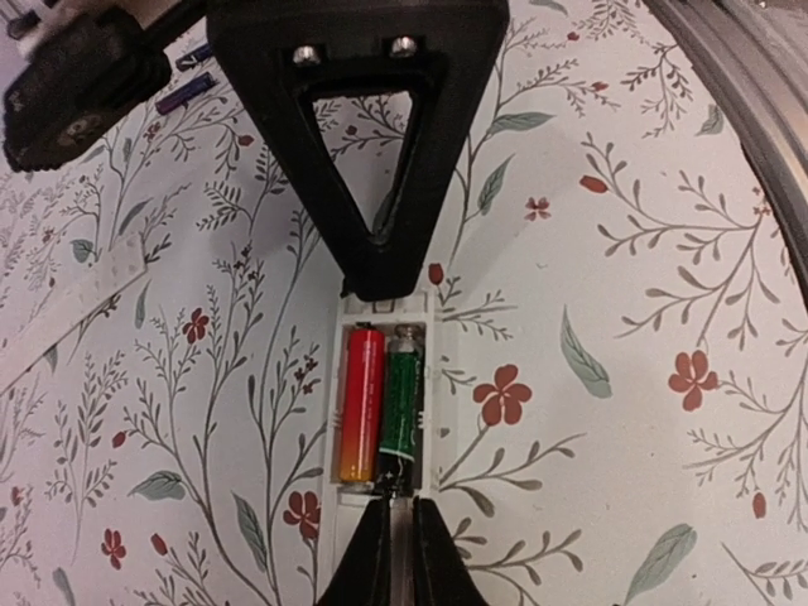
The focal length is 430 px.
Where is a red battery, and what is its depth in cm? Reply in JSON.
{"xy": [366, 341], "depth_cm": 12.0}
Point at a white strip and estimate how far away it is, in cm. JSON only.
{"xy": [121, 265], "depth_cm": 19.0}
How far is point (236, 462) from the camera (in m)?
0.137
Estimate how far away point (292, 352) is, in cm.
14.9
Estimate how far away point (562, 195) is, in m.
0.150
